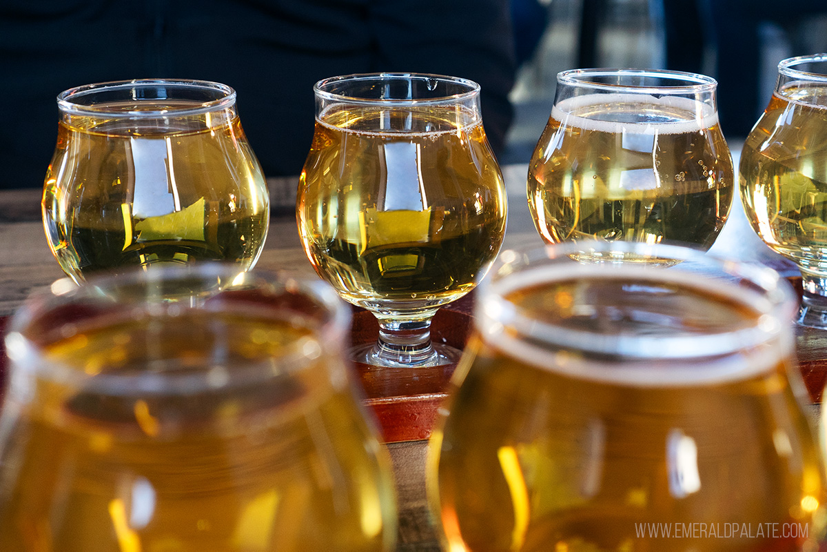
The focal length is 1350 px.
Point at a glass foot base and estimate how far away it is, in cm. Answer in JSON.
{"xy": [405, 356], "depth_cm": 40.6}
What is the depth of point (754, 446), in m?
0.259
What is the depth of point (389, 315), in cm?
41.3
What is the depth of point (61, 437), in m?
0.246
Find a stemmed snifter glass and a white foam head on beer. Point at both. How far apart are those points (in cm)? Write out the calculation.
Stemmed snifter glass: pixel (401, 202), depth ~ 39.0 cm
White foam head on beer: pixel (642, 128), depth ~ 41.5 cm
Gap in the image plane ~ 7.8 cm
Depth gap = 41.5 - 39.0 = 2.5 cm
Total distance = sqrt(gap in the image plane**2 + depth gap**2) = sqrt(7.8**2 + 2.5**2) = 8.2 cm
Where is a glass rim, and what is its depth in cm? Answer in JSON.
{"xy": [165, 381], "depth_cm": 23.9}
